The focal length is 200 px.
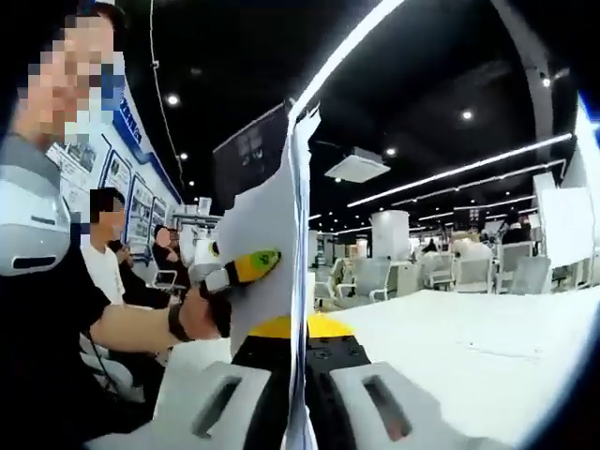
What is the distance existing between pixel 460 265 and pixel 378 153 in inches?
98.48

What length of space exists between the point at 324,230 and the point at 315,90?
4240 millimetres

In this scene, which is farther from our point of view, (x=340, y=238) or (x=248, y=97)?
(x=340, y=238)

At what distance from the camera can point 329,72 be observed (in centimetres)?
136.5

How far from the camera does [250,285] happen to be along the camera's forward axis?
21.4 cm

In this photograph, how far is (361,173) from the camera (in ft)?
11.41

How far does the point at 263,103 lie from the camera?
7.485 feet

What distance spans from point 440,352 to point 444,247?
4.05m

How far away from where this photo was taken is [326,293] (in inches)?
99.83

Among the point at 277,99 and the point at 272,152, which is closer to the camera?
the point at 272,152

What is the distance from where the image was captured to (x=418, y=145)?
2.85 meters

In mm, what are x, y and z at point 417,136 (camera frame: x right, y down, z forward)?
(1960, -1532, 2619)

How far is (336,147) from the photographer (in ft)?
10.77

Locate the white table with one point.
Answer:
(487,356)

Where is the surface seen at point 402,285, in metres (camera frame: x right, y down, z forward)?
(1.881, 1.060, 3.180)

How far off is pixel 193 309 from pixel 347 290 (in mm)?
2423

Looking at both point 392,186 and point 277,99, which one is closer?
point 277,99

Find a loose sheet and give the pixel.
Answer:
(511, 342)

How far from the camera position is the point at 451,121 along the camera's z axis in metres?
2.02
